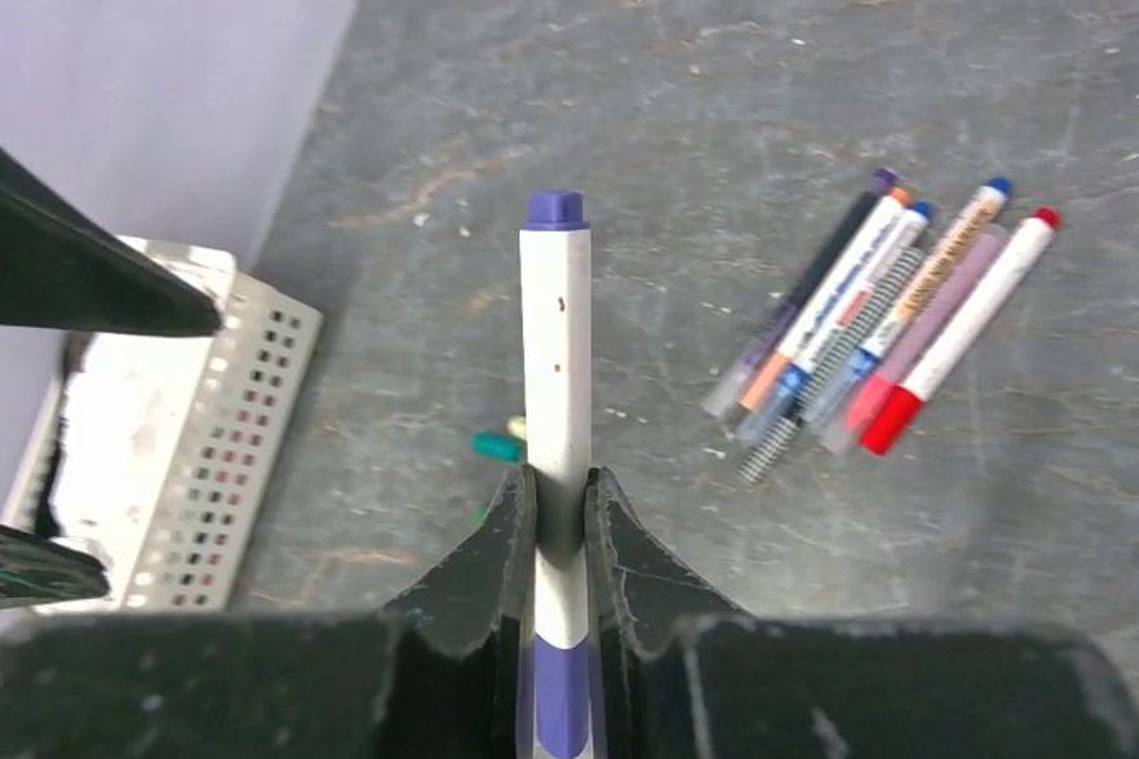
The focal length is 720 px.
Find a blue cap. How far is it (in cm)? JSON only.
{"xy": [553, 203], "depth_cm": 13.0}
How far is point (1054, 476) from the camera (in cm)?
27.9
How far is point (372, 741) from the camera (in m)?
0.031
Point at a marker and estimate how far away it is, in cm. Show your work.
Position in the image: (1034, 233)
Endpoints: (868, 449), (1053, 211)
Span in pixels = sqrt((1053 - 868)^2 + (449 - 211)^2) = 301 px
Physical span ≈ 12.3 cm
Distance from the camera = focal length * physical span / span in pixels = 720 * 12.3 / 301 = 29.4 cm
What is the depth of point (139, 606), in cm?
47.4
